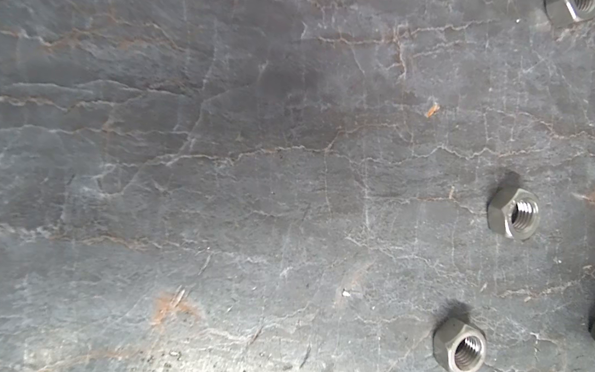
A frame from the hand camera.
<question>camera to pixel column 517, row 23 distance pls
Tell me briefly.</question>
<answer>From where the picture was taken, pixel column 517, row 23 is about 180 millimetres away.</answer>
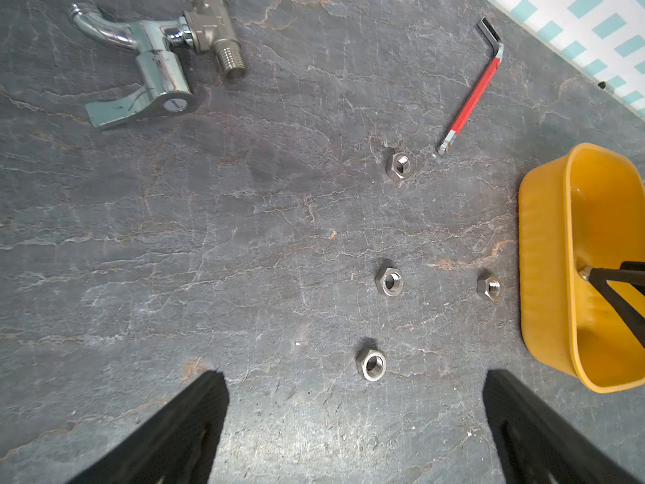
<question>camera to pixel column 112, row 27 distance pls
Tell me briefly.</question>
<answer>From where the picture was taken, pixel column 112, row 27 is about 189 millimetres away.</answer>
